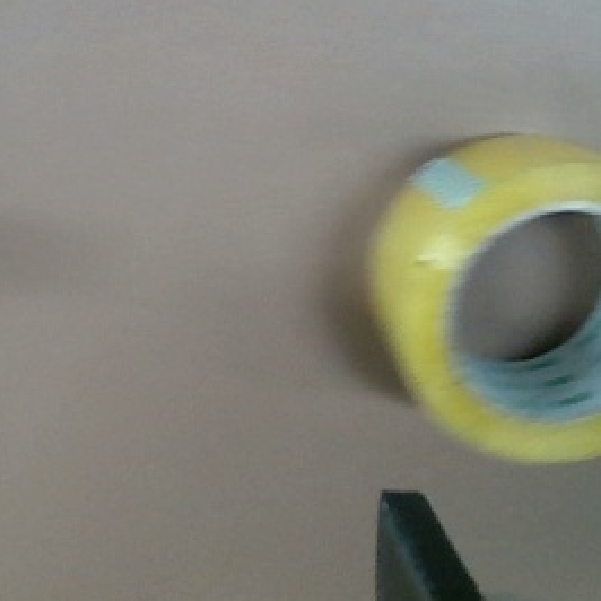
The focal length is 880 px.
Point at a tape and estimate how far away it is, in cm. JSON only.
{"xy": [572, 401], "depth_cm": 31.3}
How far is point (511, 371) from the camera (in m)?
0.336
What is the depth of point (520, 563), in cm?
37.0
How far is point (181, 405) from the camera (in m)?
0.356
